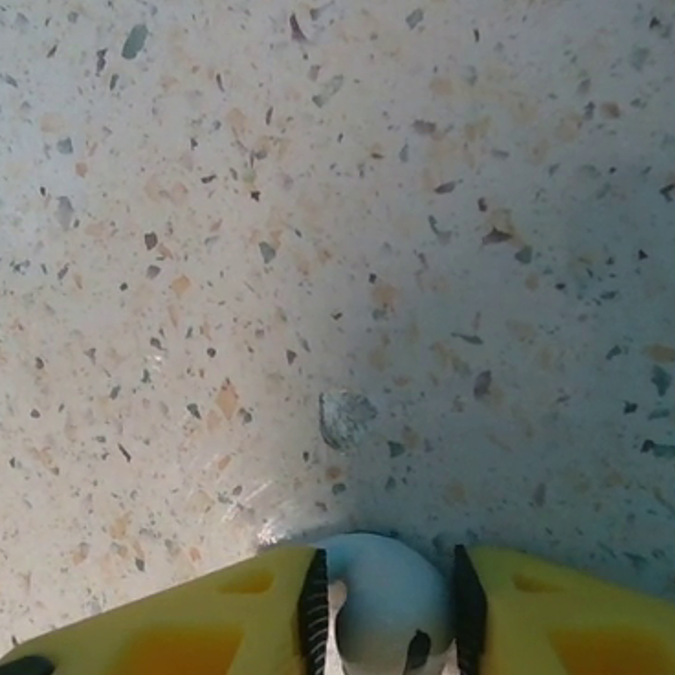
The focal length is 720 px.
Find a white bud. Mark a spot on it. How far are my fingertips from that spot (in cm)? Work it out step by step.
Where the fingertips would meet: pixel (389, 582), depth ≈ 9.3 cm
White bud: pixel (386, 611), depth ≈ 8.6 cm
Forward = object depth − fingertip depth = 8.6 − 9.3 = -0.7 cm
Right of the fingertips ≈ -0.1 cm
Down from the fingertips ≈ 0.1 cm
Straight-line distance = √(forward² + right² + down²) = √((-0.7)² + (-0.1)² + 0.1²) = 0.7 cm
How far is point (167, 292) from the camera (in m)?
0.107
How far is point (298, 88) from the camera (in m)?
0.097
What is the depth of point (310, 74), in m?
0.097
